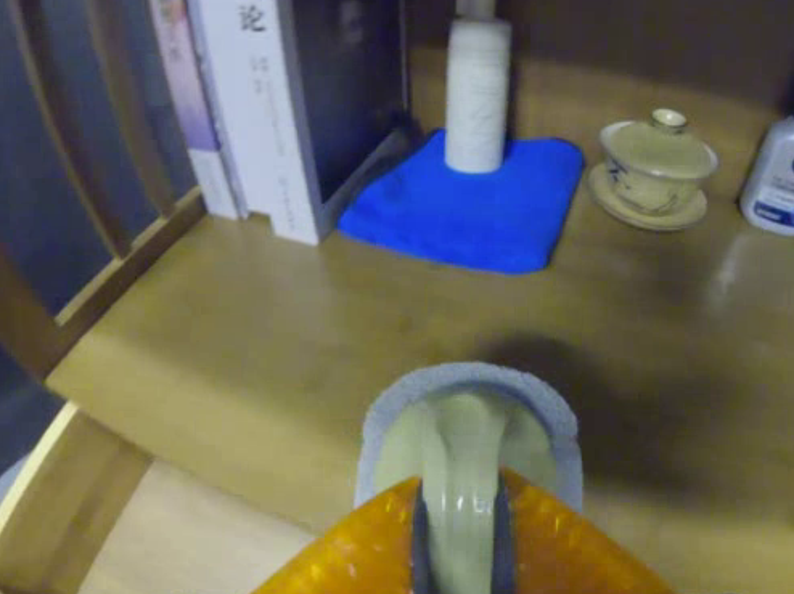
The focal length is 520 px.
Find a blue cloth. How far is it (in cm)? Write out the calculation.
Location: (471, 222)
Edges: (369, 183), (566, 211)
Size in the image = √((566 − 369)² + (211 − 183)²) = 199 px
Real size ≈ 13.3 cm
Depth = focal length × real size ÷ size in the image = 520 × 13.3 ÷ 199 = 34.8 cm
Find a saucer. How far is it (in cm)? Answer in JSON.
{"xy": [671, 222], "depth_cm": 34.3}
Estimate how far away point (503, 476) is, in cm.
13.9
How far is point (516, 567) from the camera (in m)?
0.093
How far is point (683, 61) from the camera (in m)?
0.321
